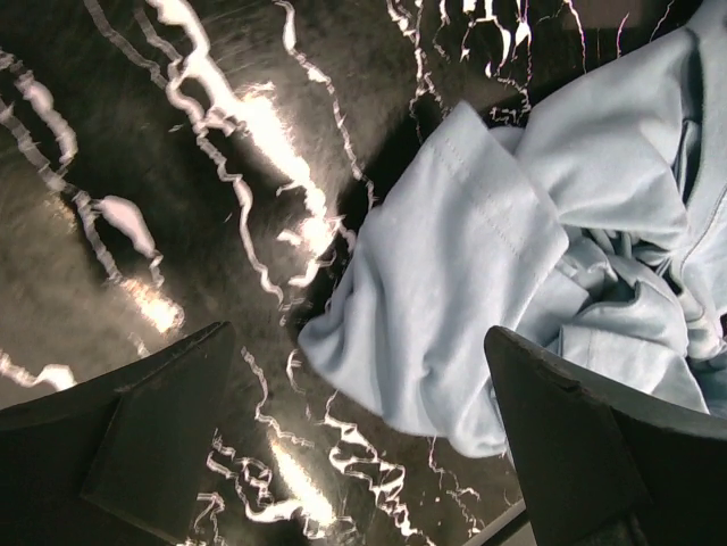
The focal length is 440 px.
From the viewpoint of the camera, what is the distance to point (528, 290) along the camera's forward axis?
212 mm

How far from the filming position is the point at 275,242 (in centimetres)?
19.6

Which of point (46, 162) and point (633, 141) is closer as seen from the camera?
point (46, 162)

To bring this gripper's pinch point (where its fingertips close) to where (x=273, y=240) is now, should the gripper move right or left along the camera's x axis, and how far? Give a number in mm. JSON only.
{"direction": "left", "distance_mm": 39}

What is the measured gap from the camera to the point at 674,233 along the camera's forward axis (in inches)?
9.47

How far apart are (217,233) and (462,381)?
13.9 cm

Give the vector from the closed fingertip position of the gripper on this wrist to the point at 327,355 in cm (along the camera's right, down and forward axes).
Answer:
(-1.6, 1.8, 6.2)

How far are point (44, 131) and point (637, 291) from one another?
0.295 meters

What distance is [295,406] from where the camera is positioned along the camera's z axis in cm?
23.7

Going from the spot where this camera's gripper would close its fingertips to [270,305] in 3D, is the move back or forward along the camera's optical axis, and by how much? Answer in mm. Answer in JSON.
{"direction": "forward", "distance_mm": 58}

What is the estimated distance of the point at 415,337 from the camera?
21.3cm

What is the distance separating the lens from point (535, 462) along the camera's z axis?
0.355 feet

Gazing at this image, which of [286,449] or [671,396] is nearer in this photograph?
[286,449]

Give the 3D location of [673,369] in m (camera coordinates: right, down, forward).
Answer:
(0.214, 0.064, 0.305)

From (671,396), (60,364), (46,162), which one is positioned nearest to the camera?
(46,162)

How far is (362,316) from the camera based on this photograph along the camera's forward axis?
0.677 ft

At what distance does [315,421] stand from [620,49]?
0.870 ft

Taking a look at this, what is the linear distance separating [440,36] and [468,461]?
0.282 metres

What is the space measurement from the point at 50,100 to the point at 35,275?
62 millimetres

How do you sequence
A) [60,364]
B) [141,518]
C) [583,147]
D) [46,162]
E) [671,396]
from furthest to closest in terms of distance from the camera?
[671,396], [583,147], [60,364], [46,162], [141,518]

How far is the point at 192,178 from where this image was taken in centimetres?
17.1

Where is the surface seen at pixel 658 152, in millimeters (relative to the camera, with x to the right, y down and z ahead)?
(150, -64, 225)

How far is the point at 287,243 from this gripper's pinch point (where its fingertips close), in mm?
69

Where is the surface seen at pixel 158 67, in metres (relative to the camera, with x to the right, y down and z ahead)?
(-0.072, -0.073, 0.152)

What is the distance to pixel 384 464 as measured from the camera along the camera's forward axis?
288 mm

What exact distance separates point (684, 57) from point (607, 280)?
0.129 m

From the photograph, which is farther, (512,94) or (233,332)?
(512,94)
